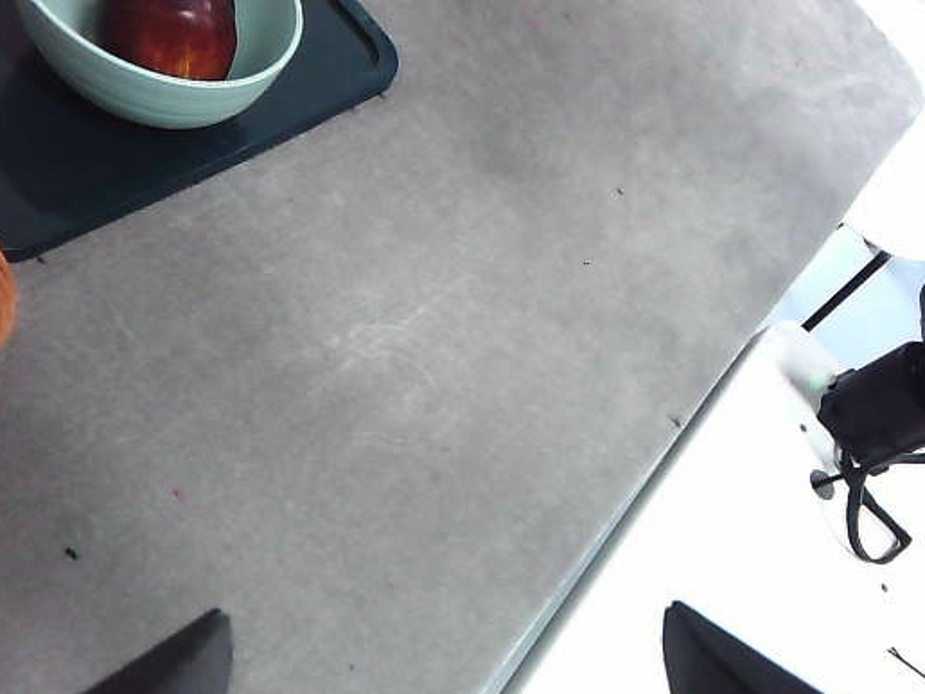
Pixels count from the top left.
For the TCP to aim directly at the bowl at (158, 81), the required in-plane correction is 11.8 centimeters to the left and 8.8 centimeters up.
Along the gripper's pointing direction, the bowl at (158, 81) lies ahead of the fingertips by 25.3 centimeters.
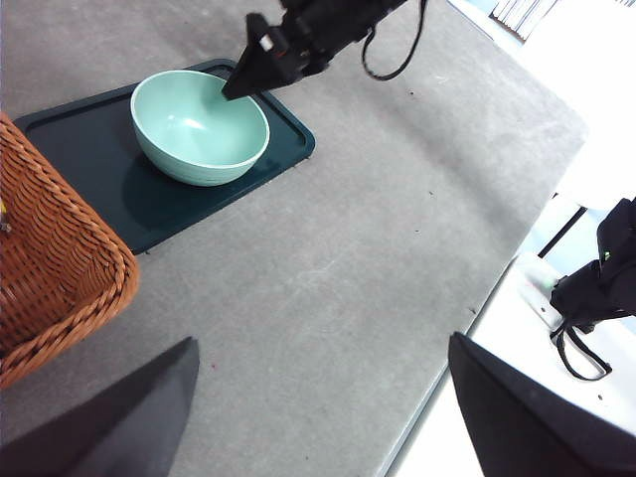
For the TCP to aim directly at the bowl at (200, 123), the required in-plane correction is 13.1 centimeters to the left and 1.9 centimeters up.
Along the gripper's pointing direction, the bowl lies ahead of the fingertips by 37.6 centimeters.
